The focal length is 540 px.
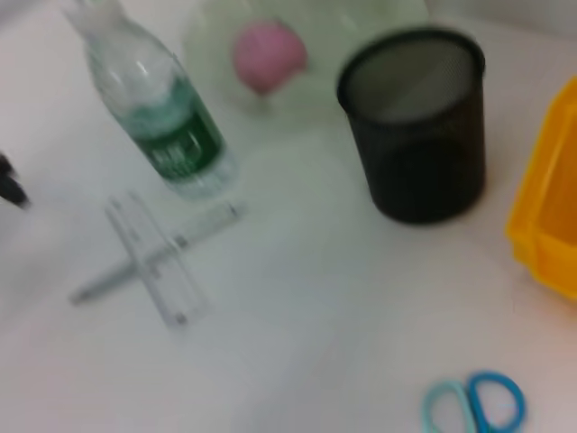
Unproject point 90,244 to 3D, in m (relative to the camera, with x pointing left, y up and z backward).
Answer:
(0.168, -0.022, -0.453)

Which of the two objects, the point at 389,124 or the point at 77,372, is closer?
the point at 389,124

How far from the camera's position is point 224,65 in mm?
509

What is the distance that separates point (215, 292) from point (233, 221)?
0.062 m

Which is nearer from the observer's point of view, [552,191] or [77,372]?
[552,191]

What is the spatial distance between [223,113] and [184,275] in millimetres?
177

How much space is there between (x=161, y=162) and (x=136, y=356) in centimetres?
13.9

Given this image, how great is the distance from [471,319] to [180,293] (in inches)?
7.86

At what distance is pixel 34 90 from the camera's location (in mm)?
639

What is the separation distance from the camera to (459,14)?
49.6 centimetres

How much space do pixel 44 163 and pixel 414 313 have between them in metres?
0.398

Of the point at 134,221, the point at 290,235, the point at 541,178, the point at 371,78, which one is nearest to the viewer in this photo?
the point at 541,178

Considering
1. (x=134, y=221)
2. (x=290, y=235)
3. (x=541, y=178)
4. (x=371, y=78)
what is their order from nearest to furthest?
(x=541, y=178), (x=371, y=78), (x=290, y=235), (x=134, y=221)

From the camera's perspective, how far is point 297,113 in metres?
0.478

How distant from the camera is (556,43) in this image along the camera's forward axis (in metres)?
0.436

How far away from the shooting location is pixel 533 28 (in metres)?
0.454

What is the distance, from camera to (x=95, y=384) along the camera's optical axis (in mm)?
370

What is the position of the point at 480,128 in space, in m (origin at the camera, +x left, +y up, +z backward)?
(-0.110, 0.053, -0.325)

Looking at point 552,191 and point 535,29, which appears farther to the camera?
point 535,29

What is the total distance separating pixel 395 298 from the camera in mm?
343

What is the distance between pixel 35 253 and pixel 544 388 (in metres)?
0.398

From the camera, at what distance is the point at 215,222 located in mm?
419

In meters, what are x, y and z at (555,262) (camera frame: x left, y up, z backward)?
(-0.131, -0.022, -0.277)
